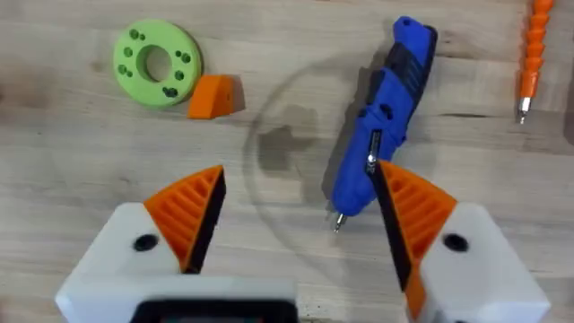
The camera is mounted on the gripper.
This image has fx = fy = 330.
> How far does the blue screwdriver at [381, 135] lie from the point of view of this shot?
322 mm
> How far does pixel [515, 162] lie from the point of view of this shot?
366 mm
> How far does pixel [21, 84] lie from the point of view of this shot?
372 mm
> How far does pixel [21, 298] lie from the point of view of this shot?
425 mm
